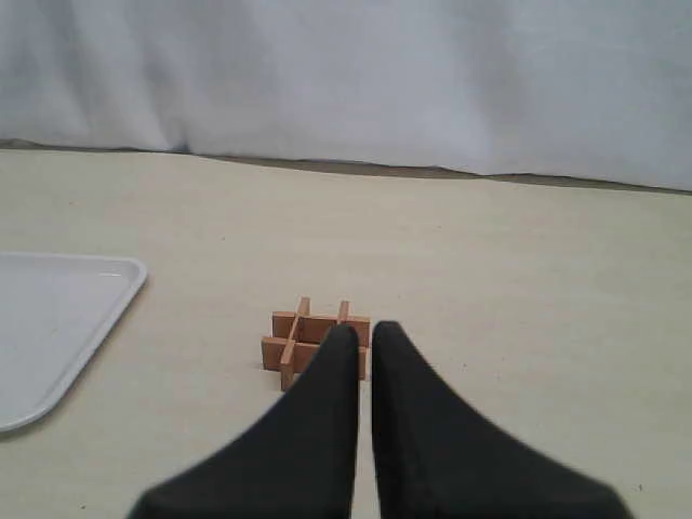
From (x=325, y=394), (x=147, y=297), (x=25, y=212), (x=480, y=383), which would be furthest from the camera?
(x=25, y=212)

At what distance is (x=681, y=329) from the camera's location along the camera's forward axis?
43.5 cm

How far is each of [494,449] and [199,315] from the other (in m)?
0.400

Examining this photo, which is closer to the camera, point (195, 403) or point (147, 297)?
point (195, 403)

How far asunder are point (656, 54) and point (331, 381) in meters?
0.638

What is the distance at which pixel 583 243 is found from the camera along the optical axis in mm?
548

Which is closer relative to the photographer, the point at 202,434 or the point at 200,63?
the point at 202,434

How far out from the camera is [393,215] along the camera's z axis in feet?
1.948

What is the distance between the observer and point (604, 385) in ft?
1.245

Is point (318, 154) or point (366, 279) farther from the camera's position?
point (318, 154)

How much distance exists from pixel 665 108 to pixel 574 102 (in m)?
0.099

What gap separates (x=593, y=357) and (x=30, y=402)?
1.308 ft

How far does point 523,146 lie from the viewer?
0.655 meters

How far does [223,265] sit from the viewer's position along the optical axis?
50.3 centimetres

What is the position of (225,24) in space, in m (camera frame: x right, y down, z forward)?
(-0.139, -0.248, 0.623)

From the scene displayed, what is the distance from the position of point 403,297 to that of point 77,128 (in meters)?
0.524

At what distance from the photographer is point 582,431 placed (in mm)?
345

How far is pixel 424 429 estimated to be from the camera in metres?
0.073

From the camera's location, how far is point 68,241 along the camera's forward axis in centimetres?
53.9

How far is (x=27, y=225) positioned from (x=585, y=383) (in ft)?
1.803

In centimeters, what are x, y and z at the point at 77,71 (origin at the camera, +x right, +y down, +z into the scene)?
(-33.7, -21.0, 67.8)

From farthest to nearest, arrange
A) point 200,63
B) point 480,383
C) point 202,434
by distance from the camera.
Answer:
point 200,63 > point 480,383 > point 202,434

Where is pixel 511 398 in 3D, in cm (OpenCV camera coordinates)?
(11.5, 11.0, 36.8)
